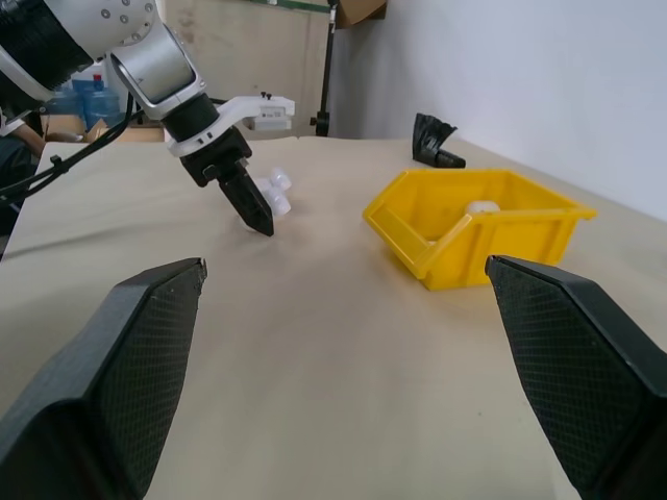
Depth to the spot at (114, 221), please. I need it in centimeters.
45.1 cm
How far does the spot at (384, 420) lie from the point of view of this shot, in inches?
9.7 in
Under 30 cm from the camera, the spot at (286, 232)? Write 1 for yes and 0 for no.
0
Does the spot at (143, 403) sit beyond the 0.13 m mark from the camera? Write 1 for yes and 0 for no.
0
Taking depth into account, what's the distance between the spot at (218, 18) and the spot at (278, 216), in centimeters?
80.2 cm
